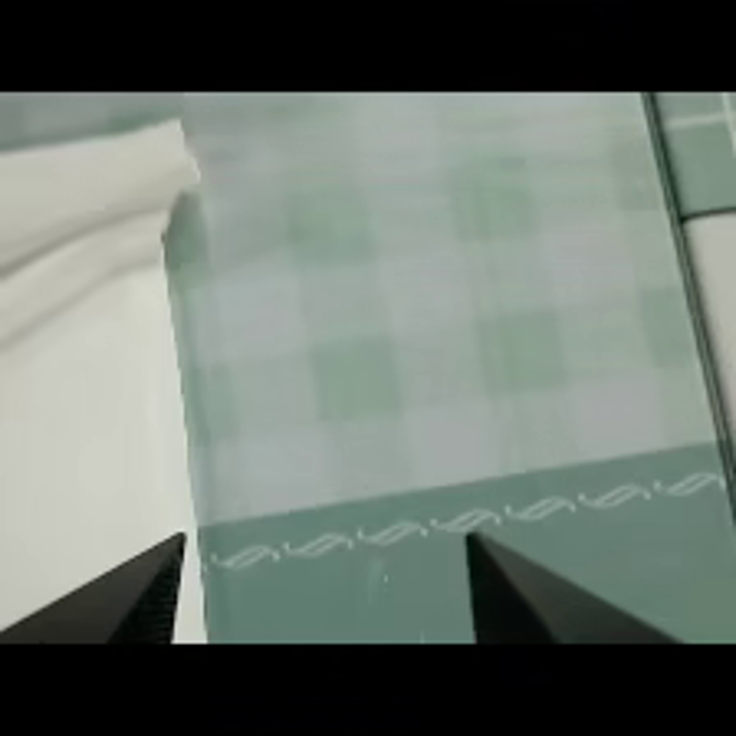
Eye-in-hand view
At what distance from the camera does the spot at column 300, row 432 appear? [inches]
14.4 inches
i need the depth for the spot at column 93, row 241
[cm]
37.8 centimetres
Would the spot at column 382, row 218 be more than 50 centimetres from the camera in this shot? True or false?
false
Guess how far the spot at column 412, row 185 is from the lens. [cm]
37.4 centimetres
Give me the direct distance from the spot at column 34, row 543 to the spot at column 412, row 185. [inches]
10.0 inches
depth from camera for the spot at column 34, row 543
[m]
0.365 metres
